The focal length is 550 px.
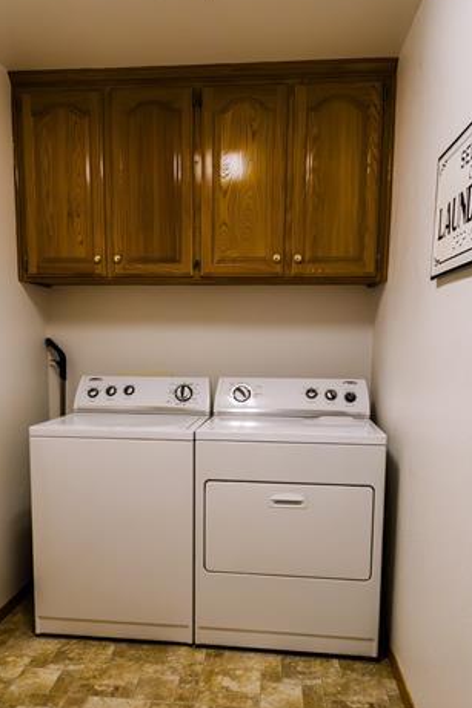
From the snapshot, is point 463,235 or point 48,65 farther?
point 48,65

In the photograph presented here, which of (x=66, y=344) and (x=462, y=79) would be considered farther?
(x=66, y=344)

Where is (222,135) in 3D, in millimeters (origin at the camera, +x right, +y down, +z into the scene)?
(-65, -927, 2498)

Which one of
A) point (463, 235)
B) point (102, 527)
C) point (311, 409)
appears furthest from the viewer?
point (311, 409)

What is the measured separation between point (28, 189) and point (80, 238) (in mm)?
319

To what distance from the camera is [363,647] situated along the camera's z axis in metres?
2.04

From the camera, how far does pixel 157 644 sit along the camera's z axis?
6.93 feet

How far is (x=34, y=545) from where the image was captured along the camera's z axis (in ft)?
7.01

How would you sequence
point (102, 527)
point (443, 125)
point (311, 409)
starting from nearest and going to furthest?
point (443, 125) < point (102, 527) < point (311, 409)

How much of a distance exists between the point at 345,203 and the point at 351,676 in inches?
75.4

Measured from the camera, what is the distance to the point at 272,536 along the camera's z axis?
206 centimetres

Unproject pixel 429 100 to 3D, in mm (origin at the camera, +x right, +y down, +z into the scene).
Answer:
(612, -793, 1879)

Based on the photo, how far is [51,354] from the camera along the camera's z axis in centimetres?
284

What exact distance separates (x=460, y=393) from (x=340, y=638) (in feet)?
3.98

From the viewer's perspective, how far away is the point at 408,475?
1.91 meters

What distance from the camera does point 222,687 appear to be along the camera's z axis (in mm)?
1814

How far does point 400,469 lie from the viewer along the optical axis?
2023mm

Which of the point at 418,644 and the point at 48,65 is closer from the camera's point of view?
the point at 418,644

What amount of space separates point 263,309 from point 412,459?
1.18 meters

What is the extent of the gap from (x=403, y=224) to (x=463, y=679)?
5.20 feet

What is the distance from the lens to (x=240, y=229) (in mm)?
2510

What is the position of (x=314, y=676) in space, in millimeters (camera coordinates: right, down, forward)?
(290, 1193, 1900)

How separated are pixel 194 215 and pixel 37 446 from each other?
3.98 feet
